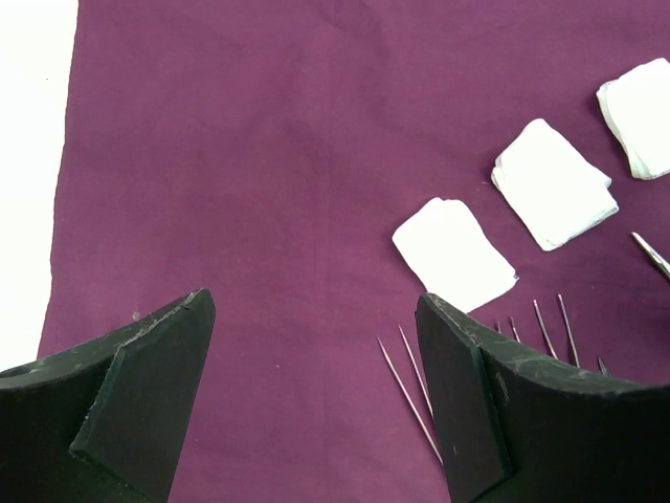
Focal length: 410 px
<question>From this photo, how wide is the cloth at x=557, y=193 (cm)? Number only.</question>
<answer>5.6</answer>
